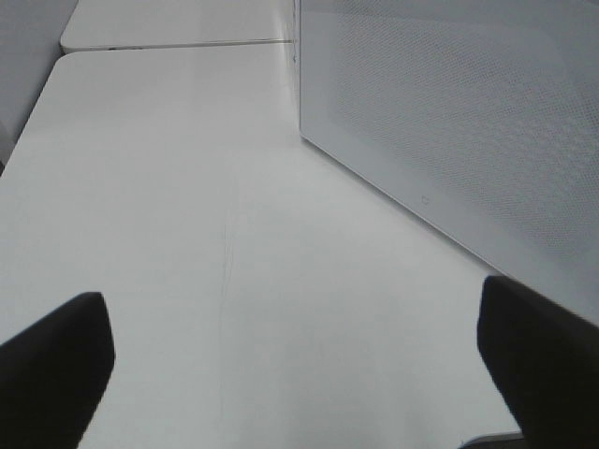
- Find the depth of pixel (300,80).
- 49.1 centimeters
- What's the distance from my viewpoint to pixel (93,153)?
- 54.3 centimeters
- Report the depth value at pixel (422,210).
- 45.2 centimeters
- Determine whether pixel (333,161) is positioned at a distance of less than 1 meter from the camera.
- yes
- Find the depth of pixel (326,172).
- 51.6 centimeters
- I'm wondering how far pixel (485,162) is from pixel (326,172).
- 19.2 centimeters
